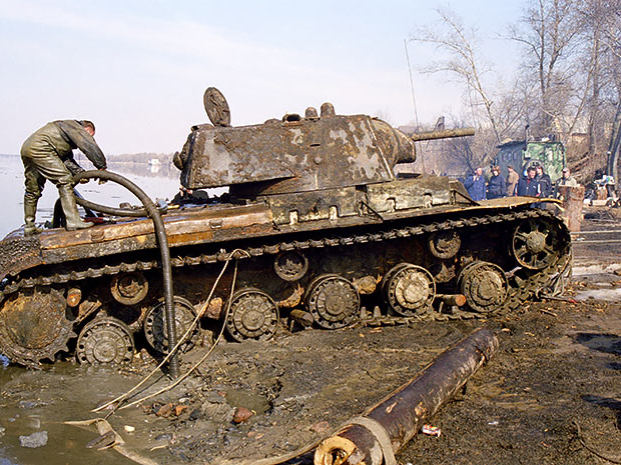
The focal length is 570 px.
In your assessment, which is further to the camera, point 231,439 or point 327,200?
point 327,200

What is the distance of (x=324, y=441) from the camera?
4.00m

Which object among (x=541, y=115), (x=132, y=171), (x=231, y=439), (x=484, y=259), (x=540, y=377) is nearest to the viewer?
(x=231, y=439)

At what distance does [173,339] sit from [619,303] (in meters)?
6.91

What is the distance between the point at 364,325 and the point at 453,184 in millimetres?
2484

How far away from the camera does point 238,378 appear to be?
21.5 ft

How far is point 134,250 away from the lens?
6790mm

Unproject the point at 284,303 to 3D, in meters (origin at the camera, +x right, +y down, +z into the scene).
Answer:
(-0.37, 1.03, 8.24)

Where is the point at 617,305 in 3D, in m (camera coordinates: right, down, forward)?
(4.77, 1.14, 8.88)

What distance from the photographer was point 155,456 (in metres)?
4.83

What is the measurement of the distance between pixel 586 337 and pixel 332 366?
3409mm

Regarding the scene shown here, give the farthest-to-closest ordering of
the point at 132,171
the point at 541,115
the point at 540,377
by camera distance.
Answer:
the point at 132,171
the point at 541,115
the point at 540,377

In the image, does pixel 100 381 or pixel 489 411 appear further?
pixel 100 381

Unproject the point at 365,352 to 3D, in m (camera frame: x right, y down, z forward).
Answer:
(0.69, 1.52, 7.20)

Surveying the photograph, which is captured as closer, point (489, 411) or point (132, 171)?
point (489, 411)

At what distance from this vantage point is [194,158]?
7.93 m

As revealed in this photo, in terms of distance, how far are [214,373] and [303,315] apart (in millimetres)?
1788

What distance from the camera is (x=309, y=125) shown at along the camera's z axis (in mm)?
8336

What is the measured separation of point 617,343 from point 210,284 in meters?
5.30

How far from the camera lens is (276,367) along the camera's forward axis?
6770mm

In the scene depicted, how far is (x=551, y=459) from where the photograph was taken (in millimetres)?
4360

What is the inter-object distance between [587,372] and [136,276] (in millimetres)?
5338

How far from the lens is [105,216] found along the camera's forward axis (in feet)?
29.0
